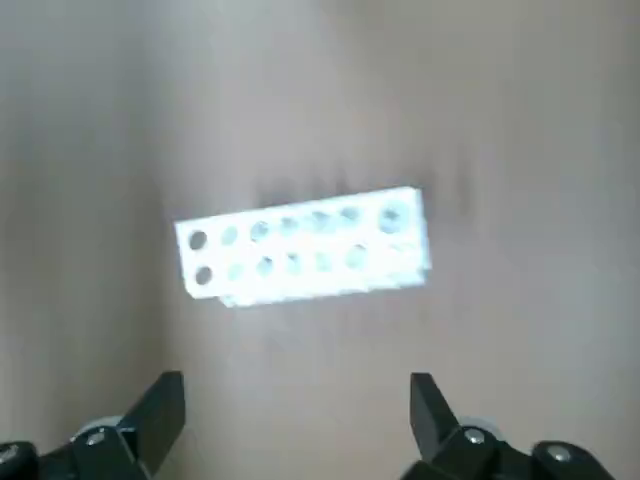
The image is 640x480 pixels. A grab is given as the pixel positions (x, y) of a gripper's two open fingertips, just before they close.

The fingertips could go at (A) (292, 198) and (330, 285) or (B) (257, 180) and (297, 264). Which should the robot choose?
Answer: A

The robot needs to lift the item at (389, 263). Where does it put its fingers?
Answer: [[294, 196], [309, 289]]

